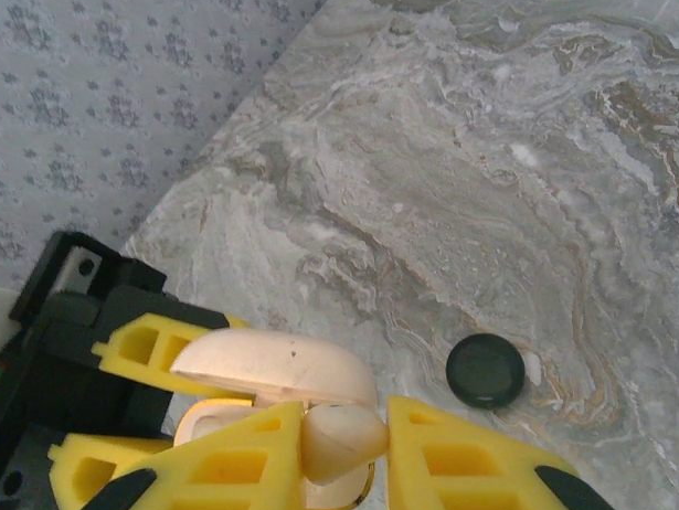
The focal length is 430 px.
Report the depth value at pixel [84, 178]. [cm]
58.3 cm.
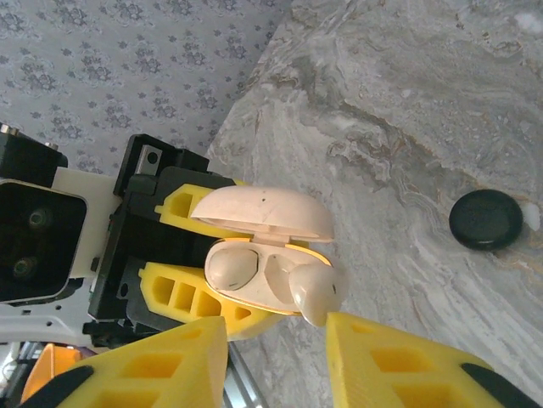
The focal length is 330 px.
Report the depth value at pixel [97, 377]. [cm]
6.1 cm.
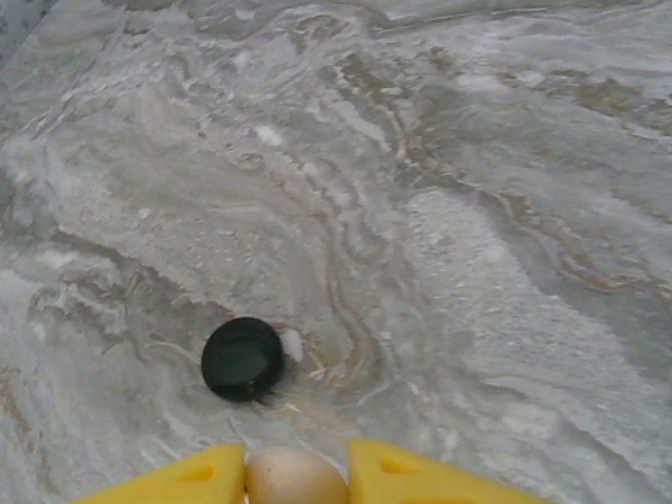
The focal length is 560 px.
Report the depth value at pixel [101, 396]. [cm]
34.2 cm.
